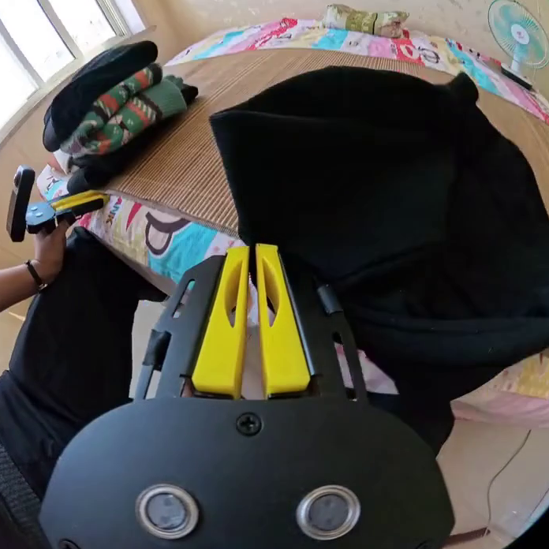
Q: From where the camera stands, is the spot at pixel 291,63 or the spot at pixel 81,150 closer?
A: The spot at pixel 81,150
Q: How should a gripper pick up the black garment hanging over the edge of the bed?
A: Pinch a fold of the fabric firmly and lift it slowly so it doesn't slip or snag.
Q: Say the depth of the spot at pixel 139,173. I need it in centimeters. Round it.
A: 42 centimetres
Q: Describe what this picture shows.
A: A gripper with yellow fingers is in front of a black garment on a bed, with a pile of folded clothes and a second gripper held in a hand to the left.
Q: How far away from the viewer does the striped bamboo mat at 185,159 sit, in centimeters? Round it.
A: 41 centimetres
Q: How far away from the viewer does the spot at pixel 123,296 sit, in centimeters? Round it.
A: 52 centimetres
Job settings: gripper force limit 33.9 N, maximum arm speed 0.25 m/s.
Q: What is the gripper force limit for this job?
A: The gripper force limit is 33.9 N.
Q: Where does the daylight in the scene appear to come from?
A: The window at upper left
